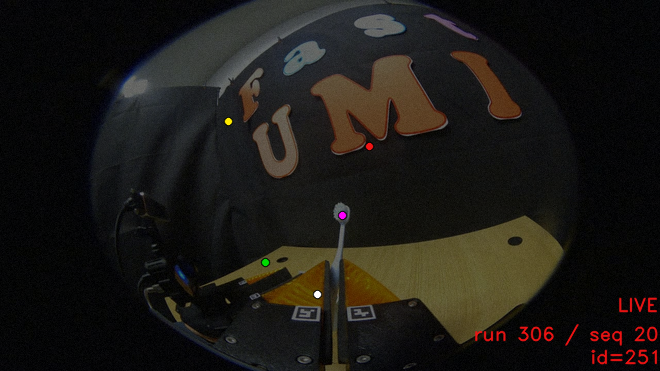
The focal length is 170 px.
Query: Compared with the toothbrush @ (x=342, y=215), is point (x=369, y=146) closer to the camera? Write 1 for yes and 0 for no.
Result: 0
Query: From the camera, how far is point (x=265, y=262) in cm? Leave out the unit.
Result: 61.5
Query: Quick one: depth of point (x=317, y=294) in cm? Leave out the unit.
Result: 8.5
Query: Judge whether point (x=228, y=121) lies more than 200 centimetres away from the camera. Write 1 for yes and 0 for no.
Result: 0
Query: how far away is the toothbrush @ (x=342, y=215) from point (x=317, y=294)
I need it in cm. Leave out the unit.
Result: 10.3
